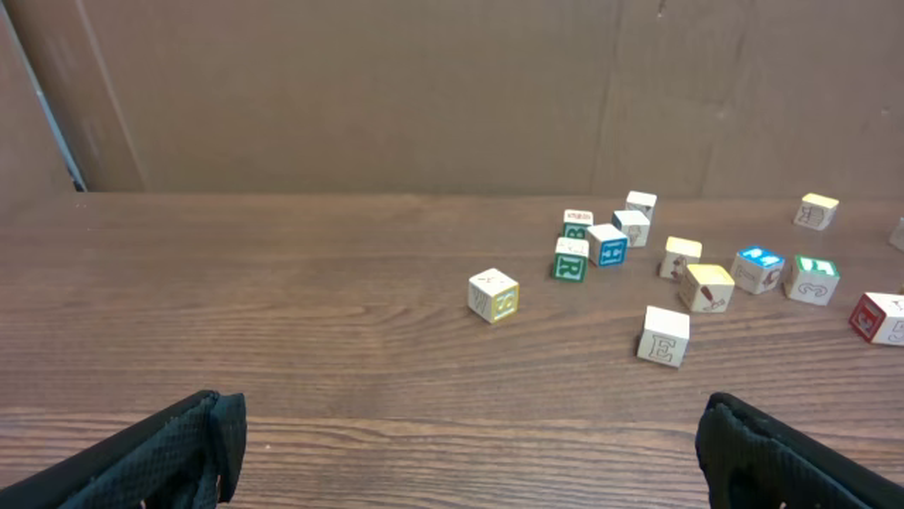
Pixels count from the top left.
**What forward advance puts the fingertips level with the butterfly cube at (757, 263) in cm?**
Still 29.6 centimetres.

**In a straight line, how far is the cream cube at (682, 249) from the fingertips in cm?**
Around 40.1 centimetres to the cream cube at (682, 249).

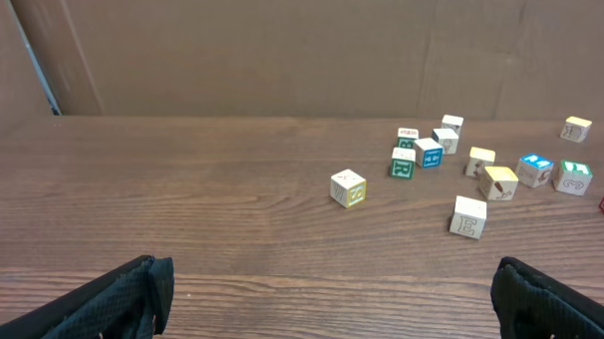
**What forward advance puts the fingertips level with the cream cube at (481, 156) in cm?**
Still 31.9 centimetres.

**In a straight line, how far is the white printed cube at (346, 180) from the fingertips in cm?**
Around 29.0 centimetres to the white printed cube at (346, 180).

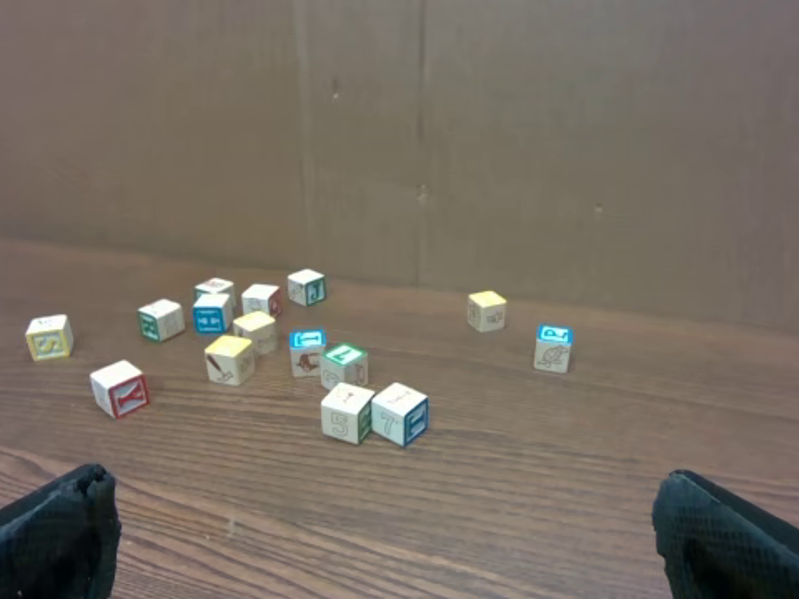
**What forward advance puts the fingertips level with the white printed cube at (345, 405) in cm?**
Still 25.2 centimetres.

**In a straight line, how far is the butterfly cube at (120, 383) from the fingertips in cm?**
Around 38.7 centimetres to the butterfly cube at (120, 383).

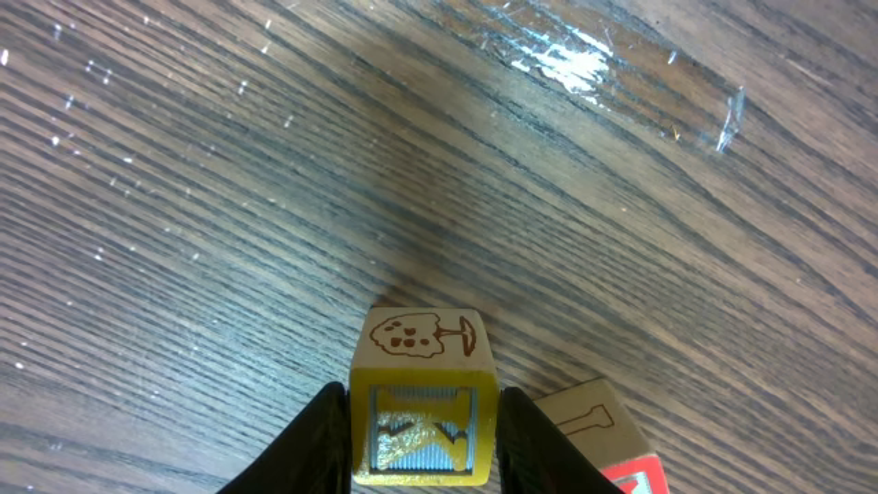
**In a straight line, how far is the yellow-edged cube at (425, 390) from the fingertips in cm?**
Around 0.8 centimetres to the yellow-edged cube at (425, 390).

